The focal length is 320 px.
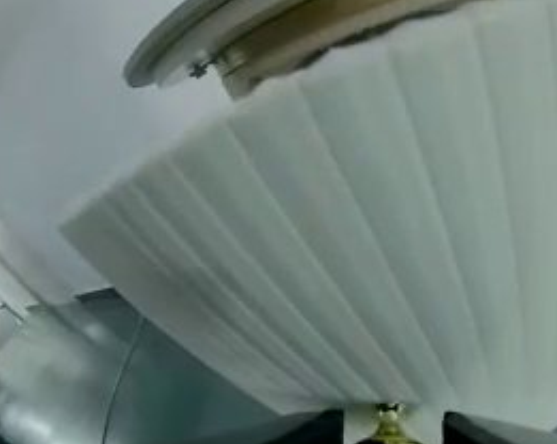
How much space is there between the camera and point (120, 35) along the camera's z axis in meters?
0.960

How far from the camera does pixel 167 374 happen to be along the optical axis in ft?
4.265

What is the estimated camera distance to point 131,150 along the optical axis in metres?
1.261

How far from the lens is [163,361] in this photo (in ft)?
4.526

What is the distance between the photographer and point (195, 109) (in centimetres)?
102.5

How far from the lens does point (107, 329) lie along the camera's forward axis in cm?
198.8

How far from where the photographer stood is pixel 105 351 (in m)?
1.838

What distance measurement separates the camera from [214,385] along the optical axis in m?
1.088

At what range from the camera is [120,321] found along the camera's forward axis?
76.14 inches

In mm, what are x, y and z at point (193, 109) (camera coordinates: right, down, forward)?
(-271, -342, 1026)
